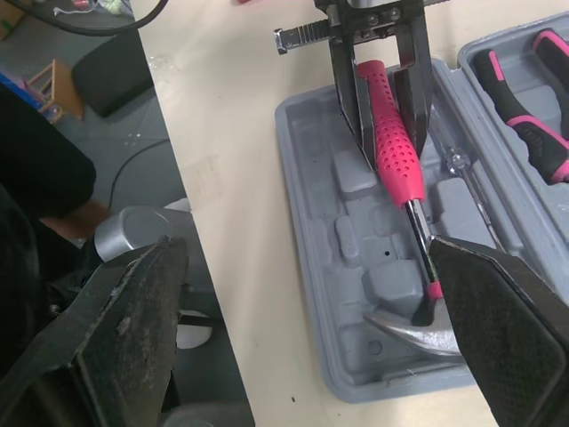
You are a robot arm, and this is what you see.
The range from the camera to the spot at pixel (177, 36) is 38.1cm.
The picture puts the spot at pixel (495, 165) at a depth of 18.8cm.
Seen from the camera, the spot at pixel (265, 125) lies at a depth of 28.7cm.
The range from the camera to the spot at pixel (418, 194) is 18.8cm.
